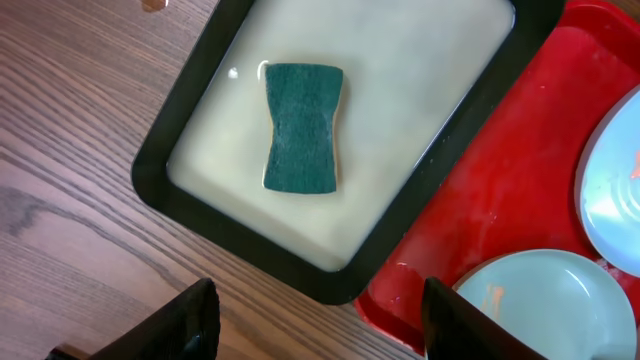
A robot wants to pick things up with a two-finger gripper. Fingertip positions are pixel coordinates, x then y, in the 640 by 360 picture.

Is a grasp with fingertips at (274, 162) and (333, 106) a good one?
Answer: No

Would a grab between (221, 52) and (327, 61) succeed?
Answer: No

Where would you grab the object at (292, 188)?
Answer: [[258, 127], [347, 131]]

